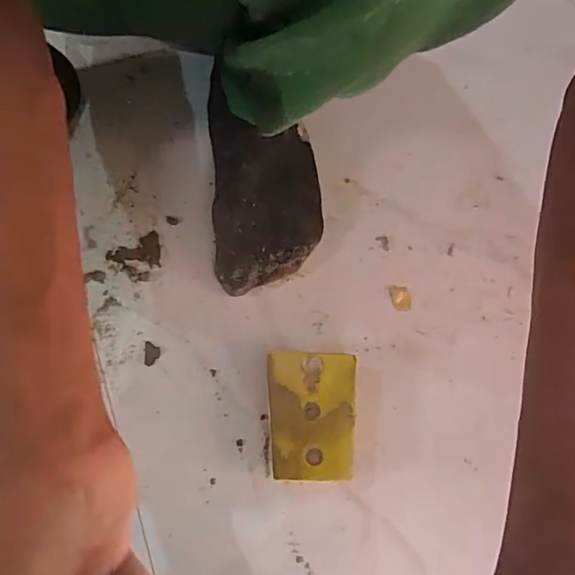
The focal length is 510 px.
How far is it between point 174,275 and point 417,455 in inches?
10.77

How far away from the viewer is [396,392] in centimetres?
45.3

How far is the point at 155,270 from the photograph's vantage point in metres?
0.482

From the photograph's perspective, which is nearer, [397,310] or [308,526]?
[308,526]

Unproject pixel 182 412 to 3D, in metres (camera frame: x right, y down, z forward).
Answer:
(-0.091, 0.110, 0.432)

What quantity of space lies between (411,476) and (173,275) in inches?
11.06

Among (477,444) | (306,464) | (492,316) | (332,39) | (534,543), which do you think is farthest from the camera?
(492,316)

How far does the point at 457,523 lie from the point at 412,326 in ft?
0.569

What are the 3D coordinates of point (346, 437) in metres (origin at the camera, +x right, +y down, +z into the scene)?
(0.048, 0.121, 0.398)

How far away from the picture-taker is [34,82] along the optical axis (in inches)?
10.98

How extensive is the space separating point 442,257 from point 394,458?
0.645ft

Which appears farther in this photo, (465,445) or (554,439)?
(465,445)

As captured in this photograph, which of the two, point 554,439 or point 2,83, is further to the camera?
point 2,83

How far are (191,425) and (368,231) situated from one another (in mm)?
249

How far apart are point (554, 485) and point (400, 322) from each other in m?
0.295

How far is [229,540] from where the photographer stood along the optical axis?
39.3cm

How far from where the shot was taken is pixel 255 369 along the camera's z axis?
0.447 m

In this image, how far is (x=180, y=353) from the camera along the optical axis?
0.450 m

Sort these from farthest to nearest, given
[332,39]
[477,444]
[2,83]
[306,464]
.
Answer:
1. [477,444]
2. [306,464]
3. [2,83]
4. [332,39]

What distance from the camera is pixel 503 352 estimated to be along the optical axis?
472 mm

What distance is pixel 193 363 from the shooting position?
448 millimetres

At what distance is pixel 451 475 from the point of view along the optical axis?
0.428 meters

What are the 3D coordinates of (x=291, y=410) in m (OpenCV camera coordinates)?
(0.003, 0.101, 0.405)
